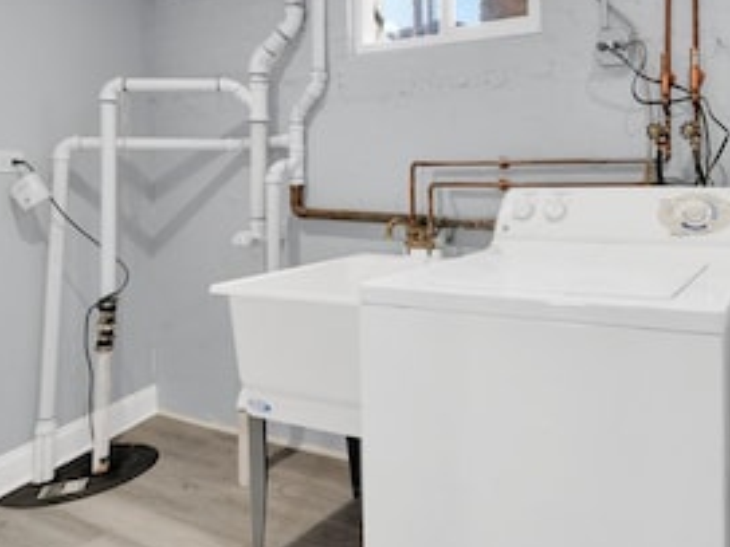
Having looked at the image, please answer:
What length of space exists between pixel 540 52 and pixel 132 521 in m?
2.26

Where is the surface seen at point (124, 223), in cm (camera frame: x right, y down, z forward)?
(-110, -30, 340)

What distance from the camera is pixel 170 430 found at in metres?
3.38

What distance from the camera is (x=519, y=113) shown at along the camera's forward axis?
2007 millimetres

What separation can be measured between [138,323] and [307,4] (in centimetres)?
187

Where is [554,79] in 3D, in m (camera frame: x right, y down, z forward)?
(0.69, -0.71, 1.89)

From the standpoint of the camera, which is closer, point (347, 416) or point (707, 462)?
point (707, 462)

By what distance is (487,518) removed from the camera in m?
1.14

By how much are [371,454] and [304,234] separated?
5.47ft

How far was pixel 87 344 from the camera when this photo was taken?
3272 mm

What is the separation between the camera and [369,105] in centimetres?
248

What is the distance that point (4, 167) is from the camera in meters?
2.86

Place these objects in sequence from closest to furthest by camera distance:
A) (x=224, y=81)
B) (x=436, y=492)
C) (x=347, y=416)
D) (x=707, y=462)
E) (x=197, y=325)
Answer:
(x=707, y=462)
(x=436, y=492)
(x=347, y=416)
(x=224, y=81)
(x=197, y=325)

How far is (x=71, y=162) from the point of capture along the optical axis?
10.1 feet

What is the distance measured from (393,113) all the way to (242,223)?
1.00 metres

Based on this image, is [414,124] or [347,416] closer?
[347,416]

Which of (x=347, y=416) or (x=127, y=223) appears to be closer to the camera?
(x=347, y=416)

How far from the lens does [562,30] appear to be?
1.84 metres

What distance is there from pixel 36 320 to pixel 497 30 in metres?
2.36

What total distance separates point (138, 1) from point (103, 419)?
6.70ft

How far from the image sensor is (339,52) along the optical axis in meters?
2.55

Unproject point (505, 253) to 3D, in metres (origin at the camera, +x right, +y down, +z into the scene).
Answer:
(0.41, -0.06, 1.57)

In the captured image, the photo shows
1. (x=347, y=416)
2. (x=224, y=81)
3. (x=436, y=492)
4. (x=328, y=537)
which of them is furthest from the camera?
(x=224, y=81)
